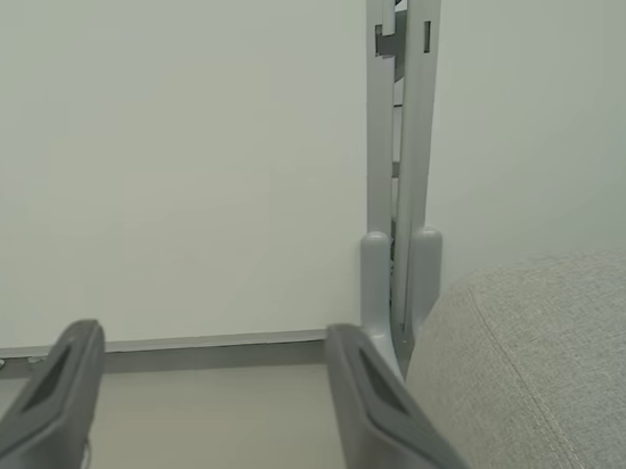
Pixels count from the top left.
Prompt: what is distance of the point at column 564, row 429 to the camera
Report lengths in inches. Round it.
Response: 13 inches

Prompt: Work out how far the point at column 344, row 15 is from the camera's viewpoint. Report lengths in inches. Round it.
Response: 28 inches

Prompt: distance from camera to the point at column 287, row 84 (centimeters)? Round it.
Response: 73 centimeters

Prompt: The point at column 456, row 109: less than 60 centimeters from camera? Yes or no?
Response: no

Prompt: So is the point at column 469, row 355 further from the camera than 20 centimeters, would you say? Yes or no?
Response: yes

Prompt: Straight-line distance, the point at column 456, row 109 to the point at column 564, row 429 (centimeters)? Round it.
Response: 49 centimeters

